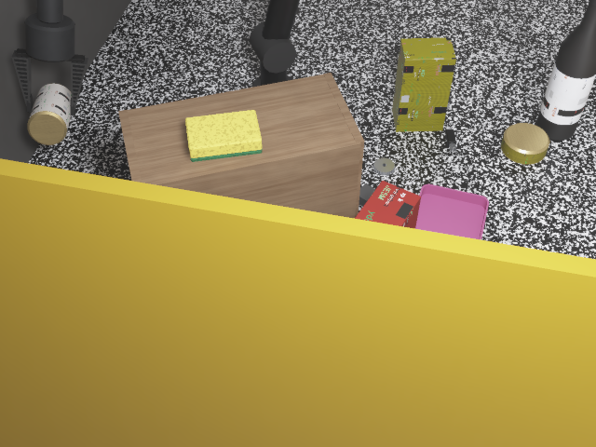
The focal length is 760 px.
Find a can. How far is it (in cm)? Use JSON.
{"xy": [524, 143], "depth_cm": 141.6}
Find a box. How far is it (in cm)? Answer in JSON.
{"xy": [423, 84], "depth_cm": 139.9}
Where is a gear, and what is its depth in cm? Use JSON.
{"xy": [384, 166], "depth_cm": 142.7}
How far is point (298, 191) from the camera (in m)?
1.09
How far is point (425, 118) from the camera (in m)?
1.46
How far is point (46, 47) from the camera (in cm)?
125.7
